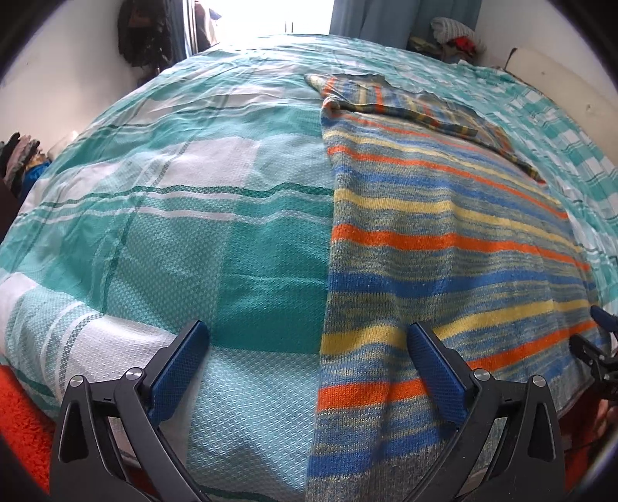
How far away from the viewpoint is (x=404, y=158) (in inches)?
6.54

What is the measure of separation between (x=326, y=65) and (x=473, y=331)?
52.6 cm

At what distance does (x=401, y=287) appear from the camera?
0.105 metres

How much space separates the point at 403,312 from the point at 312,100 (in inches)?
10.45

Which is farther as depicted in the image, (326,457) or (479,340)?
(479,340)

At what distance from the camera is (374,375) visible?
0.266 ft

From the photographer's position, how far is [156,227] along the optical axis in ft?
0.388

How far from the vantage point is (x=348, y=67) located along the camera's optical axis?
1.295ft

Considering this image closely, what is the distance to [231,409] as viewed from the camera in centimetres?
7.4

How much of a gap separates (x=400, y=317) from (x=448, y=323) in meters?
0.028

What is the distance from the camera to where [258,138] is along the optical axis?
182 mm

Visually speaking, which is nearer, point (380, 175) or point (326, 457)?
point (326, 457)

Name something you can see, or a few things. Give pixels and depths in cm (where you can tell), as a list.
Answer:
- striped knit sweater (444, 247): 11.6 cm
- orange fuzzy fabric (19, 417)

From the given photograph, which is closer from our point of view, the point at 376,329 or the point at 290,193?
the point at 376,329

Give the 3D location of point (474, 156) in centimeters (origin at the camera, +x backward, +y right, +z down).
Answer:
(-20.2, 18.8, -11.2)

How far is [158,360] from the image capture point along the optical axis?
6.8cm

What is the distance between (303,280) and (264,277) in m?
0.017

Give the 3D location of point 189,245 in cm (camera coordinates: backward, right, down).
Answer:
(-11.1, -6.0, -0.6)
